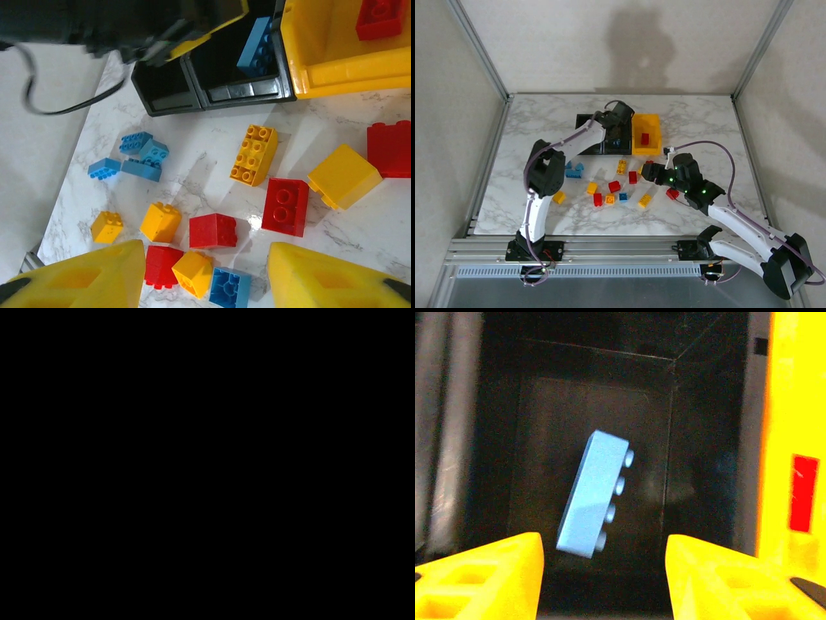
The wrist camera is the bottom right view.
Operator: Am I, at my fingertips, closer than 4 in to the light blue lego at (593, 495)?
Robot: yes
